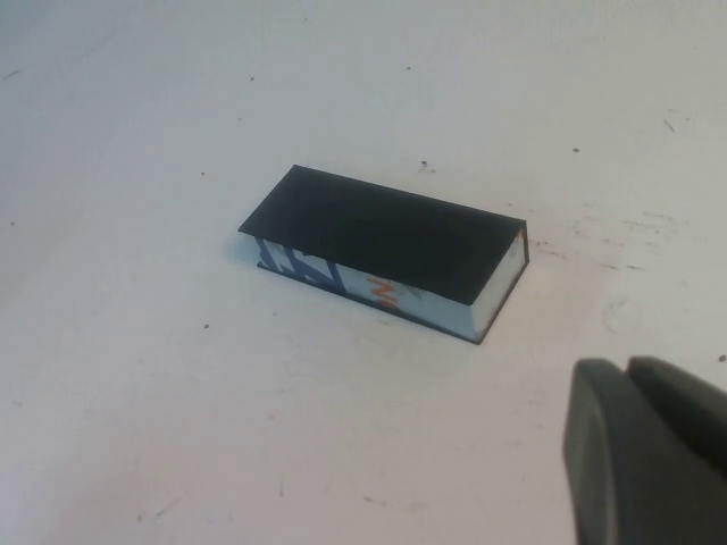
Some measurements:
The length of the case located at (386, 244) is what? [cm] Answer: ~18 cm
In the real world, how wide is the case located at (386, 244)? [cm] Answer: ~8 cm
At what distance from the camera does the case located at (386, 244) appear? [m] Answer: ~0.42 m
